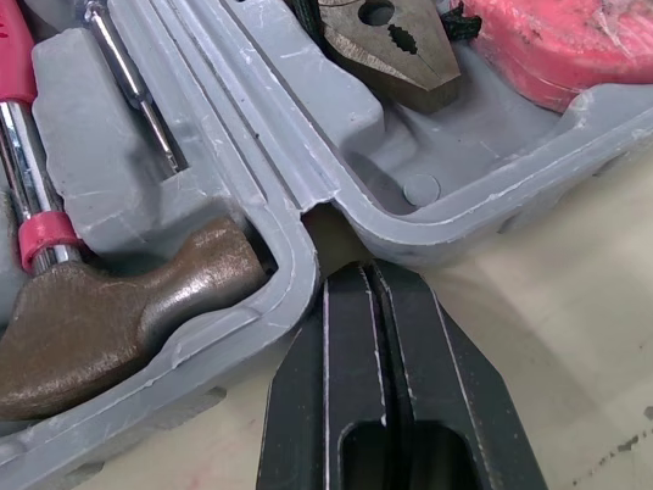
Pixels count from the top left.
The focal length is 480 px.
Question: What's the as-the-crow-flies distance from point x=10, y=401 to the brown-headed hammer @ x=88, y=334? (in mm)
Answer: 16 mm

Question: What's the as-the-crow-flies distance from point x=489, y=163 to point x=318, y=46? (in mm)
Answer: 47 mm

Question: What's the as-the-crow-flies distance from point x=210, y=60 to point x=146, y=401? (in mm)
Answer: 77 mm

Question: What's the as-the-crow-flies distance from point x=38, y=71 to point x=18, y=332? (in mm)
Answer: 70 mm

Question: Which is nearer to the camera, would you say: point x=146, y=401 or point x=318, y=46?
Answer: Point x=146, y=401

Question: Can you tell if point x=10, y=401 is closer to the camera than point x=38, y=71? (yes/no)
Answer: Yes

Question: Less than 43 mm from the camera: is that where the brown-headed hammer @ x=88, y=334 is? (yes/no)
Answer: No

